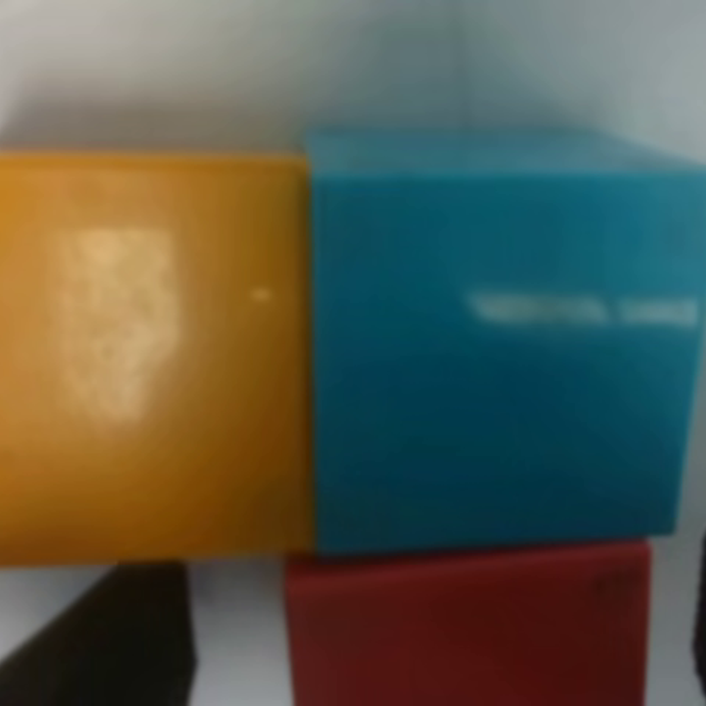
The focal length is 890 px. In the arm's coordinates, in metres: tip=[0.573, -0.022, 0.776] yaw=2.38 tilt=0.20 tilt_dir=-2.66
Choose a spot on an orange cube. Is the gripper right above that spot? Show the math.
Orange cube: at (105, 353)
Going straight down, the gripper lands at: (421, 577)
Gap right in the image: about -0.035 m
Gap up in the image: about 0.035 m
Image right, in the arm's axes = (cos(yaw), sin(yaw)) = (cos(2.38), sin(2.38)) = (-0.724, 0.690)
Image up, in the arm's axes = (-sin(yaw), cos(yaw)) = (-0.690, -0.724)
Move = gap right * image right + gap up * image up = -0.035 * (-0.724, 0.690) + 0.035 * (-0.690, -0.724) = (0.001, -0.049) m
Target = tip + move = (0.573, -0.022) + (0.001, -0.049) = (0.574, -0.071) m
Distance to move = sqrt(0.001^2 + (-0.049)^2) = 0.049 m
Lined up (within 0.02 m)? 0.049 >= 0.02, so no
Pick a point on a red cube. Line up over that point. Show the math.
Red cube: at (465, 625)
Going straight down, the gripper lands at: (421, 577)
Gap right in the image: about 0.002 m
Gap up in the image: about 0.003 m
Image right, in the arm's axes = (cos(yaw), sin(yaw)) = (cos(2.38), sin(2.38)) = (-0.724, 0.690)
Image up, in the arm's axes = (-sin(yaw), cos(yaw)) = (-0.690, -0.724)
Move = gap right * image right + gap up * image up = 0.002 * (-0.724, 0.690) + 0.003 * (-0.690, -0.724) = (-0.004, -0.001) m
Target = tip + move = (0.573, -0.022) + (-0.004, -0.001) = (0.569, -0.023) m
Distance to move = sqrt((-0.004)^2 + (-0.001)^2) = 0.004 m
Lined up to begin with (within 0.02 m)? 0.004 < 0.02, so yes
